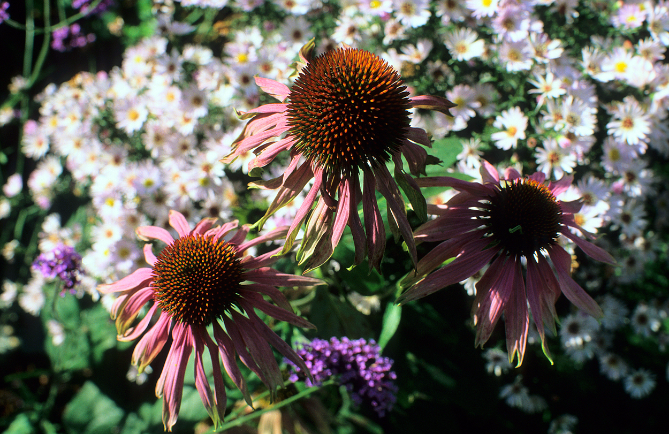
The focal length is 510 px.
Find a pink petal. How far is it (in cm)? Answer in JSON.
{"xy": [174, 374], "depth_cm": 16.5}
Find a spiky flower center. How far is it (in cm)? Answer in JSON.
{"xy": [348, 111], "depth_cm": 15.0}
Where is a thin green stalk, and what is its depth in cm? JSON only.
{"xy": [270, 408], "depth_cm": 17.7}
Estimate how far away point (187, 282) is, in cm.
16.9
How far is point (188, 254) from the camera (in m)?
0.172
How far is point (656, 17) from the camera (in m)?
0.257
